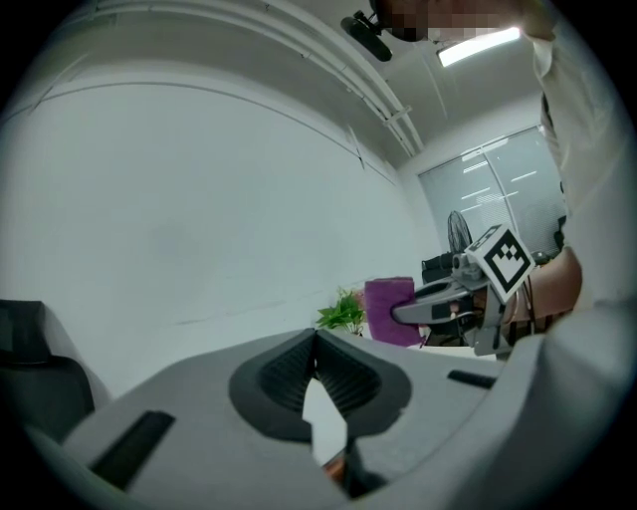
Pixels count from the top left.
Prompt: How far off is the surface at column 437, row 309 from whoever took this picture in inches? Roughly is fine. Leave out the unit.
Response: 6

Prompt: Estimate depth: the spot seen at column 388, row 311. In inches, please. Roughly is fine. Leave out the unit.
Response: 7

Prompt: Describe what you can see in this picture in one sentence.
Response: A fisheye view past my grey and black gripper shows a white-walled room with a green plant, a black chair, and a person on the right near a second gripper that is holding something purple.

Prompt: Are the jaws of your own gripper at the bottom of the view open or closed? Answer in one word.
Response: Closed

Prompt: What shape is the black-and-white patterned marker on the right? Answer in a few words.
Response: Square, tilted like a diamond

